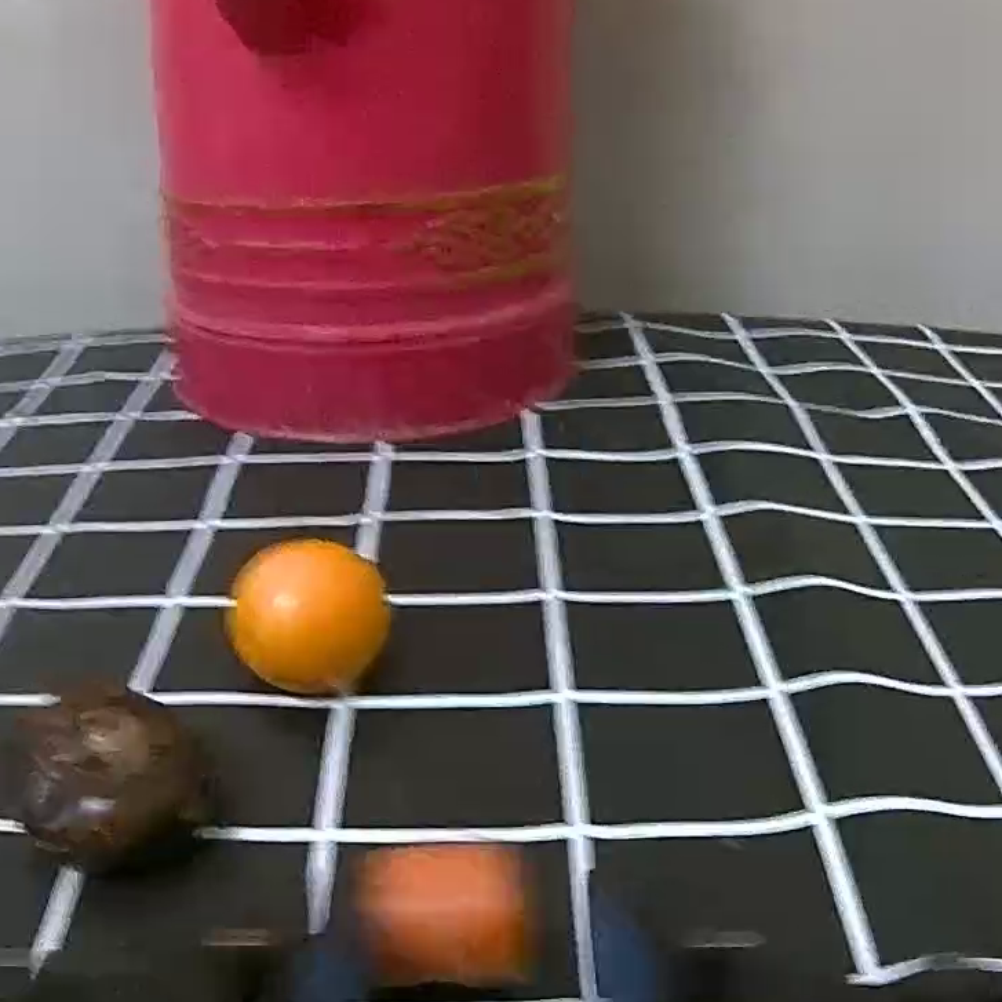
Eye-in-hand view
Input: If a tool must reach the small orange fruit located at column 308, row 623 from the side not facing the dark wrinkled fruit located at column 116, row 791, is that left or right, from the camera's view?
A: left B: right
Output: B
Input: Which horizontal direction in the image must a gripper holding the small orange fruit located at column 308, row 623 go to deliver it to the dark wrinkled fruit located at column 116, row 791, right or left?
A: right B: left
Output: B
